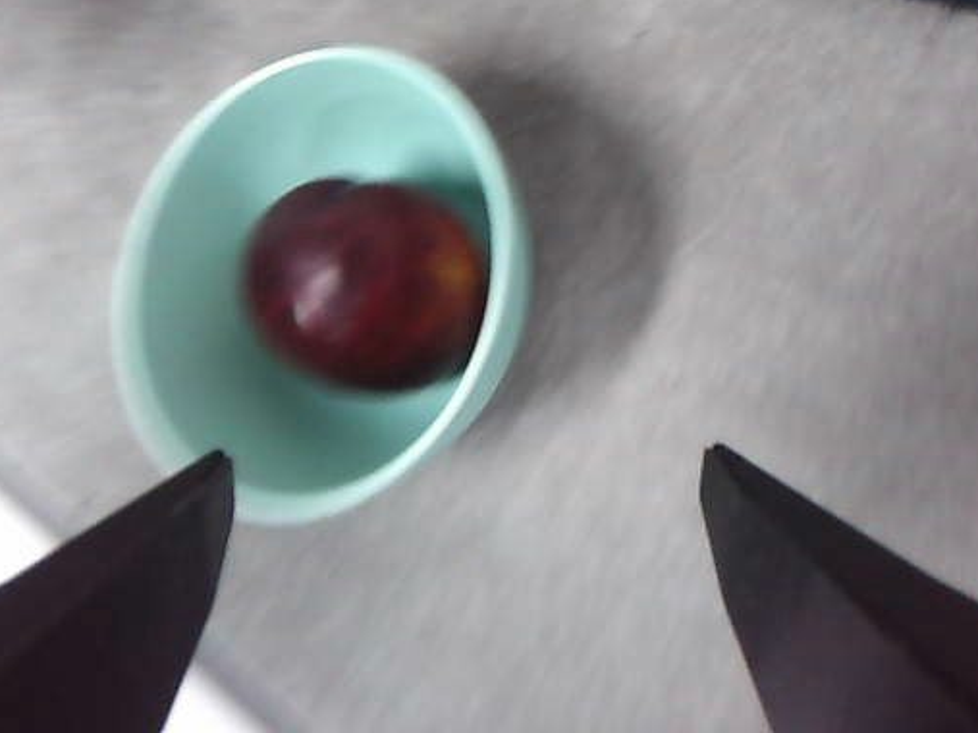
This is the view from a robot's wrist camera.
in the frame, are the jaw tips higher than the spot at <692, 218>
No
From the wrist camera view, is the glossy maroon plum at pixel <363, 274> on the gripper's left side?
Yes
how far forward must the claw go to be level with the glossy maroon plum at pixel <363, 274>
Around 100mm
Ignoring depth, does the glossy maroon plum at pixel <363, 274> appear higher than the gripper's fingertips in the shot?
Yes
